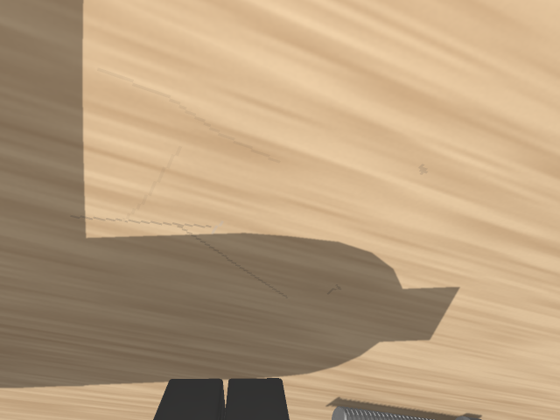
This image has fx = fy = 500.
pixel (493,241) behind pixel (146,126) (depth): 2.4 centimeters.
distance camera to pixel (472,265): 10.2 centimeters.
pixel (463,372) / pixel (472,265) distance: 5.4 centimeters.
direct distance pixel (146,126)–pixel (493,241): 6.7 centimeters.
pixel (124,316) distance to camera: 11.1 centimeters.
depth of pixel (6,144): 7.3 centimeters.
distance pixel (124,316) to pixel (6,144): 5.0 centimeters.
